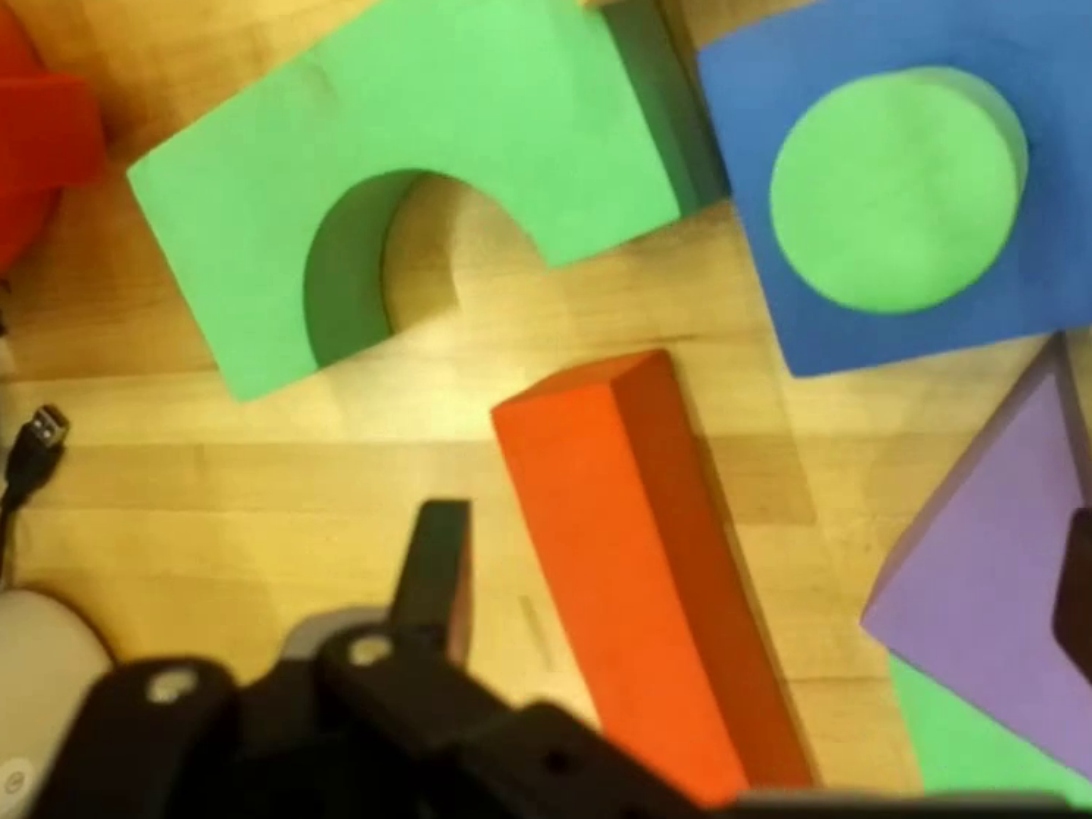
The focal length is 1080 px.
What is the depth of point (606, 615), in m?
0.278
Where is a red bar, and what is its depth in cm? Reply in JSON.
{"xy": [631, 574], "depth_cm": 27.1}
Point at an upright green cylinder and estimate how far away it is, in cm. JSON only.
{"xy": [896, 197], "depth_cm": 17.0}
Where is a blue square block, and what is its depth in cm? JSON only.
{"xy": [1079, 250], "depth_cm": 20.1}
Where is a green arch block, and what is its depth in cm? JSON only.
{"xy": [455, 90], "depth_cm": 25.1}
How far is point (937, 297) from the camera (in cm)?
17.2
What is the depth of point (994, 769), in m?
0.205
